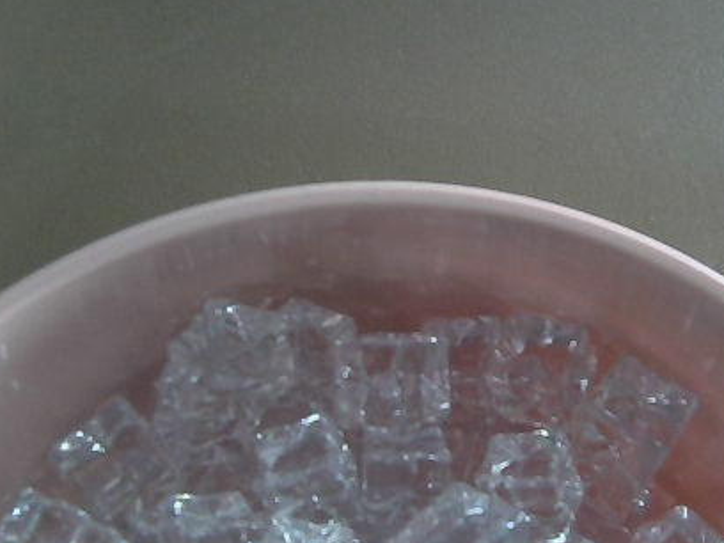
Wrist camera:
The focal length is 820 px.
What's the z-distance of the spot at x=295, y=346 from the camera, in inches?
6.9 inches.

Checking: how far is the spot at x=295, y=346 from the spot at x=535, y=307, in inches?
2.0 inches or so.

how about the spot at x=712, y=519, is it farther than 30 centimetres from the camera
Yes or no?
No.

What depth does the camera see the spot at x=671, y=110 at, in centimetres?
Somewhere near 22.0 centimetres.

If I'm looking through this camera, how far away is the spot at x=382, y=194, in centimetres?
It's about 12.3 centimetres away.

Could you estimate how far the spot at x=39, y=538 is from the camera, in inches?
It's roughly 7.0 inches from the lens.

